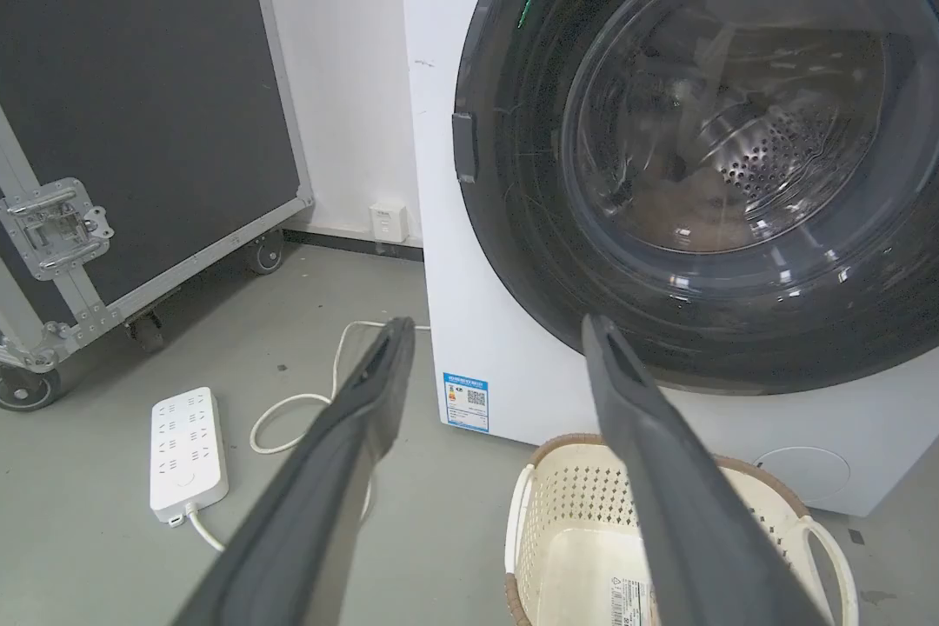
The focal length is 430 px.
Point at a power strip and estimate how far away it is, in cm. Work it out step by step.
Location: (188, 449)
Endpoints: (151, 461), (223, 452)
Apparent span = √((223 − 151)² + (461 − 452)²) = 73 px
Real span ≈ 11.1 cm
Distance = focal length × real span ÷ apparent span = 430 × 11.1 ÷ 73 = 65.4 cm
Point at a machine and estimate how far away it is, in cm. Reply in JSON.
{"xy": [748, 175], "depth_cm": 41.7}
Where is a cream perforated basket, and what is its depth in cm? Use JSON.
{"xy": [574, 553], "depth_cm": 54.4}
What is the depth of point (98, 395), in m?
0.79
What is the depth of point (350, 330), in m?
0.95
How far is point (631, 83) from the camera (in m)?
0.39
